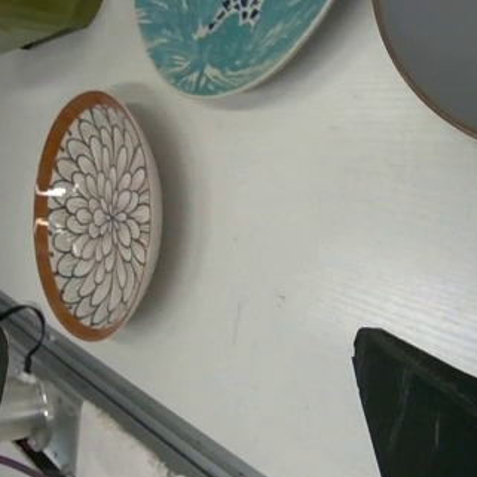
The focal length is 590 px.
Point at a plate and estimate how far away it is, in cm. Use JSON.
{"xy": [97, 204], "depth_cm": 51.1}
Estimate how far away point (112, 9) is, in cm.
50.8
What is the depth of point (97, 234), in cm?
51.2
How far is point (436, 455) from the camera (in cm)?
10.2
